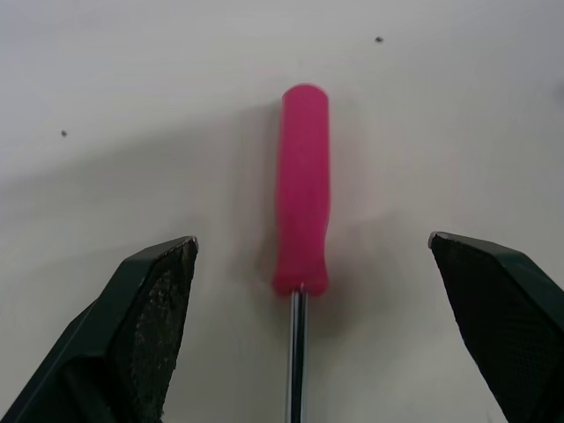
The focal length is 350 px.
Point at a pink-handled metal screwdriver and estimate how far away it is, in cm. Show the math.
Pixel: (302, 185)
Endpoints: (278, 253), (323, 254)
Apparent size = √((323 - 278)² + (254 - 253)²) = 45 px
Actual size ≈ 1.5 cm
Distance = focal length × actual size / apparent size = 350 × 1.5 / 45 = 11.7 cm
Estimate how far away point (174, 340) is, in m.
0.080
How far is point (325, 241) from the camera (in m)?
0.125
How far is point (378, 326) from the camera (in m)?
0.108
